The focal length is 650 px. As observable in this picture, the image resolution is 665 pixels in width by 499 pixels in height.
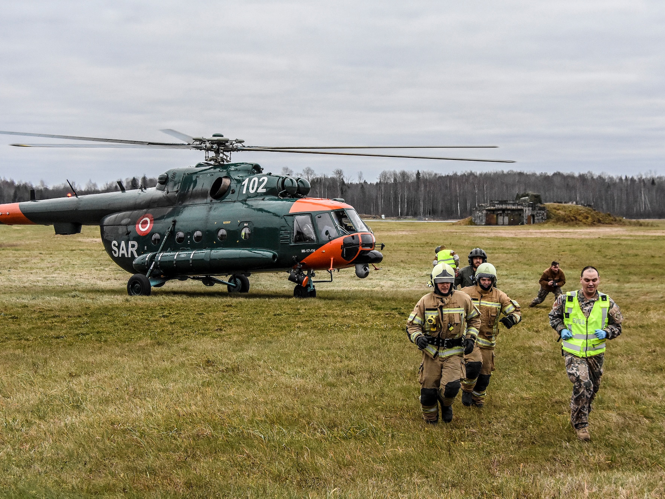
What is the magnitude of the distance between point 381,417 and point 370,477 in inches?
72.9

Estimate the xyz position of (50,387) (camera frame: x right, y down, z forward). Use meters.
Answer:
(-4.13, 2.02, 9.60)

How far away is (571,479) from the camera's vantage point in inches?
239

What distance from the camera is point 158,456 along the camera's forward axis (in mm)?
6895

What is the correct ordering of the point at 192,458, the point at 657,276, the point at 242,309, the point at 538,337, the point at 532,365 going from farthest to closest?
the point at 657,276 > the point at 242,309 > the point at 538,337 > the point at 532,365 > the point at 192,458

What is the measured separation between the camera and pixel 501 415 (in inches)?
326

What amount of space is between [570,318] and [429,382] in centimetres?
184

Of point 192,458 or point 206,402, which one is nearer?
point 192,458

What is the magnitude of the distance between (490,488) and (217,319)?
10.9 m

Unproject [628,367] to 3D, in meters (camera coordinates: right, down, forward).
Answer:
(4.93, 1.96, 10.67)

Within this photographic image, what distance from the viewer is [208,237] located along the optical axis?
20.6m

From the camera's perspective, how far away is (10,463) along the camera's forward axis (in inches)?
263

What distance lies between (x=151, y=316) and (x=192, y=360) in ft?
19.0

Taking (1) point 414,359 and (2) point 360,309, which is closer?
(1) point 414,359

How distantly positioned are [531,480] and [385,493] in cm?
143

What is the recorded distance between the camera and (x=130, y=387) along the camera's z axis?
9.53 meters

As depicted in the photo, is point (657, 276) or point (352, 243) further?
point (657, 276)

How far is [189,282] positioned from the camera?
2725 centimetres

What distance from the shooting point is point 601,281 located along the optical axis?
26.0 metres

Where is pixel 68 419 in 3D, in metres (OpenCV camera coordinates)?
(-3.24, 2.09, 8.04)

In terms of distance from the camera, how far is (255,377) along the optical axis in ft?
32.8

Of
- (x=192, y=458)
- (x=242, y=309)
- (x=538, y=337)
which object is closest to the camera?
(x=192, y=458)

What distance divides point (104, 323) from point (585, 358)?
11.6 metres
